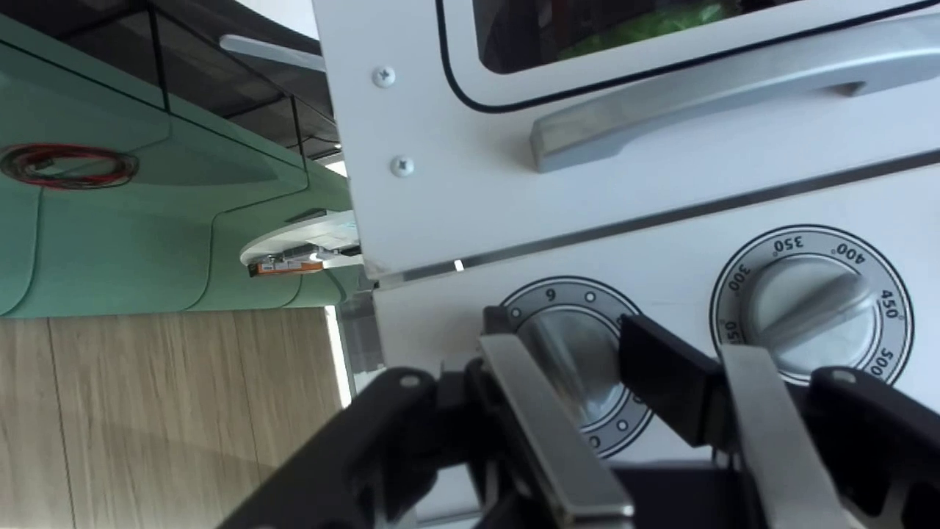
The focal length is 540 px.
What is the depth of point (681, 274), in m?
0.178
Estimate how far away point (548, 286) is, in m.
0.182
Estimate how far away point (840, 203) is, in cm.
17.5
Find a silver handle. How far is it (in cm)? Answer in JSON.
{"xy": [843, 298], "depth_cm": 16.8}
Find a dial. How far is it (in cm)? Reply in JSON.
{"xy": [811, 300], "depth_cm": 17.0}
